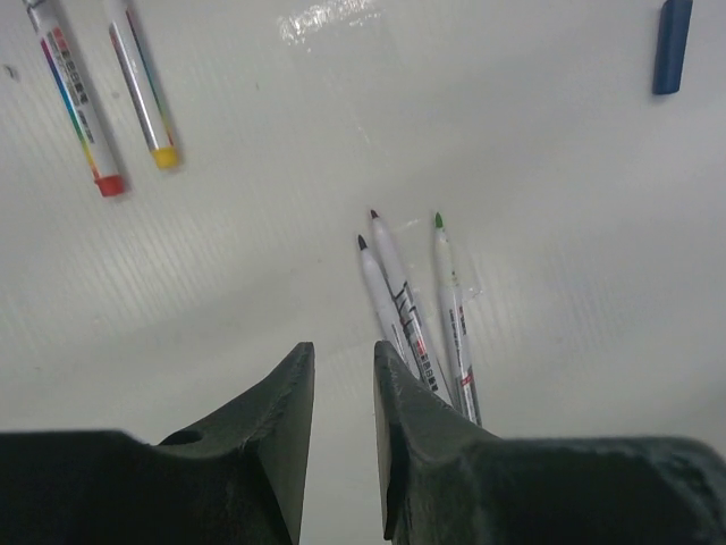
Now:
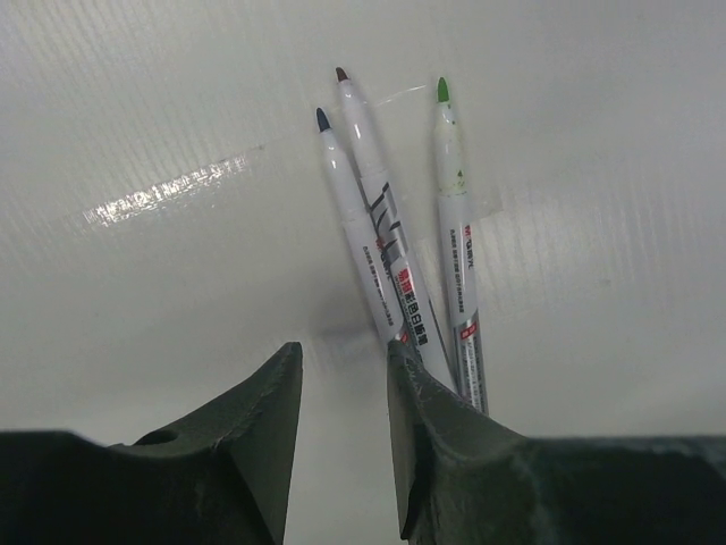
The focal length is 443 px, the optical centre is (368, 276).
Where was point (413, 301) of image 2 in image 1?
[426, 360]
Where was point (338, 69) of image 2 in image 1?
[372, 211]
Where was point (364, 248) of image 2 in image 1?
[392, 325]
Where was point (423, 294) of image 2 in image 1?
[433, 355]
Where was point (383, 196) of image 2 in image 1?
[404, 290]
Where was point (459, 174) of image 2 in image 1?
[453, 273]
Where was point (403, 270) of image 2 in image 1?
[418, 339]
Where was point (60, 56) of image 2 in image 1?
[194, 210]
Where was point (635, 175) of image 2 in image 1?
[569, 267]
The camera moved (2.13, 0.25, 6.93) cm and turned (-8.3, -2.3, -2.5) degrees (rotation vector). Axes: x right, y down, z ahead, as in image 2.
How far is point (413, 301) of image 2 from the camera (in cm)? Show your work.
Same point in image 1: (426, 360)
Lens distortion: small
Without the rotation = (426, 360) rotated by (8.3, 2.3, 2.5) degrees = (441, 298)
Disparity in x = 441 − 413 = 28 px
Pixels from centre = 441 − 368 = 73 px
Depth = (focal length × move right − pixels from centre × move ahead) / disparity = (443 × 2.13 − 73 × 6.93) / 28 = (943.59 − 505.89) / 28 = 437.7 / 28 = 15.6 cm
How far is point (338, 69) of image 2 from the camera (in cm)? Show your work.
Same point in image 1: (372, 211)
Lens distortion: small
Without the rotation = (372, 211) rotated by (8.3, 2.3, 2.5) degrees = (395, 144)
Disparity in y = 144 − 69 = 75 px
Pixels from centre = 144 − 276 = -132 px
Depth = (focal length × move down − pixels from centre × move ahead) / disparity = (443 × 0.25 − (-132) × 6.93) / 75 = (110.75 − (-914.76)) / 75 = 1025.51 / 75 = 13.7 cm
